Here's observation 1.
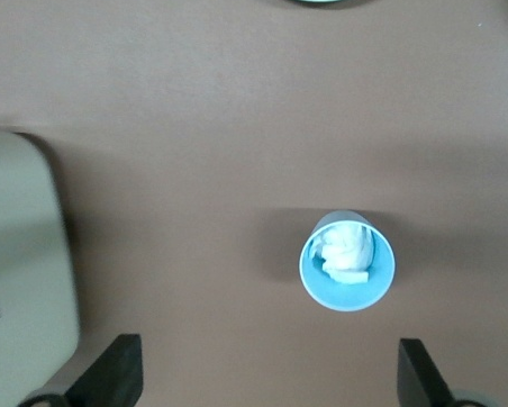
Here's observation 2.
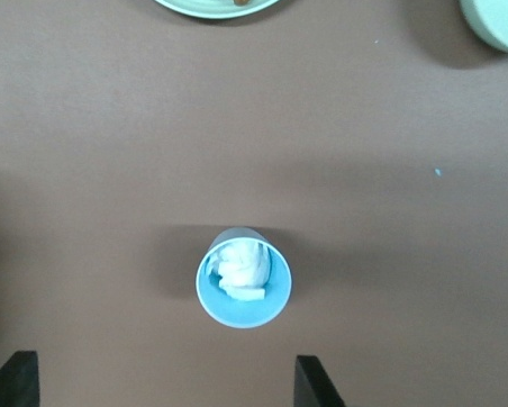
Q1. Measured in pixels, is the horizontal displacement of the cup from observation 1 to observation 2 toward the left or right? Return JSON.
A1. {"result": "left"}

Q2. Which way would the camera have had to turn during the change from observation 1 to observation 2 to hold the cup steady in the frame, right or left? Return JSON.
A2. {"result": "left"}

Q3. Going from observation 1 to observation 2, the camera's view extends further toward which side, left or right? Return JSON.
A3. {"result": "right"}

